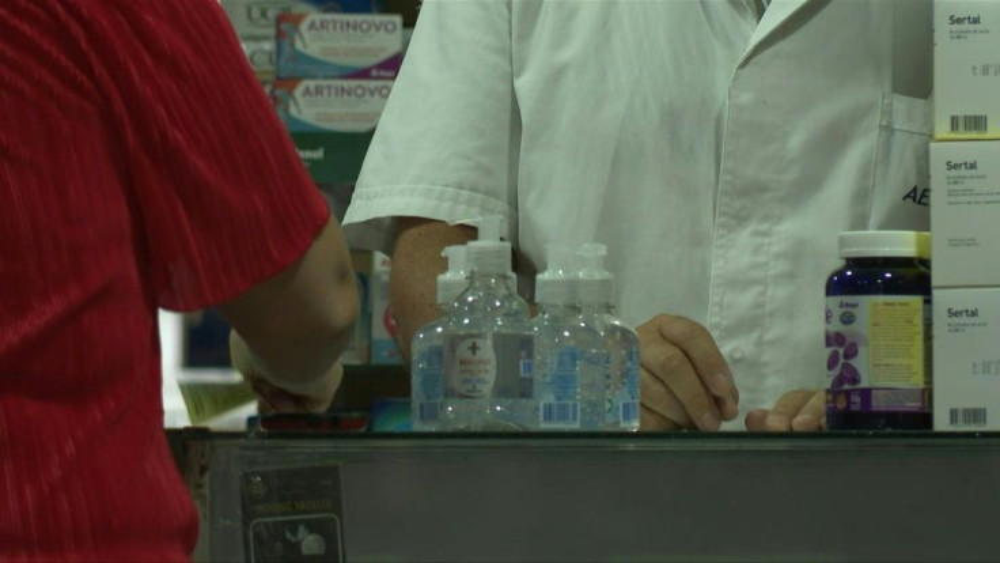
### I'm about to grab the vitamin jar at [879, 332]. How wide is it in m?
roughly 0.07 m

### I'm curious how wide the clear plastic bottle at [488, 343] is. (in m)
roughly 0.06 m

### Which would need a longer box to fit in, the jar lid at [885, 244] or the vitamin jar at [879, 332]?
the vitamin jar

